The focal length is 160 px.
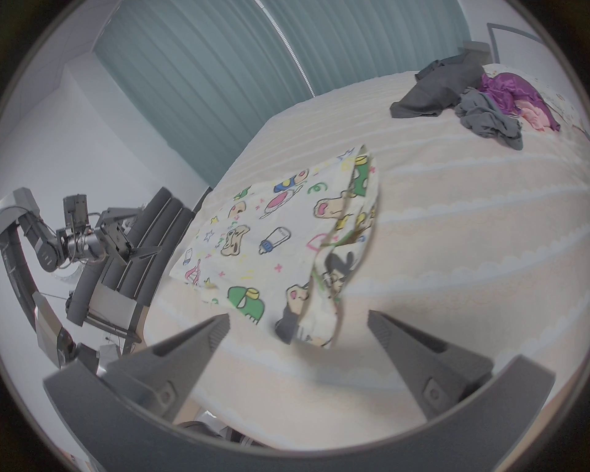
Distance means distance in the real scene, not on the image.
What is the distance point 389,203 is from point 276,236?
0.14 metres

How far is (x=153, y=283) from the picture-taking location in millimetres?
1184

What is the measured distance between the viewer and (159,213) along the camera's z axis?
1.39 meters

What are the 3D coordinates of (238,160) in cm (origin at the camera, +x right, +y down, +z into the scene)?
(-25.4, -34.0, 65.3)

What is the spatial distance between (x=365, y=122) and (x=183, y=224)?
1.97 meters

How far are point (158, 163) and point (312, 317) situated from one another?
2.20m

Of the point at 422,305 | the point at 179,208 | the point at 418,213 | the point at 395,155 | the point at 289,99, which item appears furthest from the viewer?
the point at 179,208

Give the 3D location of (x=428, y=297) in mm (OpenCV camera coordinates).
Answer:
(107, 49, 99)

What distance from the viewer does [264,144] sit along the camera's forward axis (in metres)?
0.59

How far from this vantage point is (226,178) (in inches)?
21.69

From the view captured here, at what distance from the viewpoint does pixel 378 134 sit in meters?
0.26

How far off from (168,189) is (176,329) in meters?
1.96

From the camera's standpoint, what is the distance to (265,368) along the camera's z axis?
12.0 cm

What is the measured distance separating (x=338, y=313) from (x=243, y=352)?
10.7cm

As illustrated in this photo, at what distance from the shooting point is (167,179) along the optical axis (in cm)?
149.3

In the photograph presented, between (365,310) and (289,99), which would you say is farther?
(289,99)

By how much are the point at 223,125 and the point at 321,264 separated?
189.5 centimetres

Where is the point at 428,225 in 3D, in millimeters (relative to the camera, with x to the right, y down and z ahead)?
(136, -11, 132)

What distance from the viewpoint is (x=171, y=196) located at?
1538 mm

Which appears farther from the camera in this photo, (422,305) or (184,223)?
(184,223)

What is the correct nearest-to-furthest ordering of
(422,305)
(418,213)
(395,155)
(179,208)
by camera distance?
(422,305) → (418,213) → (395,155) → (179,208)

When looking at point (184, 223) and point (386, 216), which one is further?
point (184, 223)

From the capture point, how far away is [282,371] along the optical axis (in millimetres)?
113
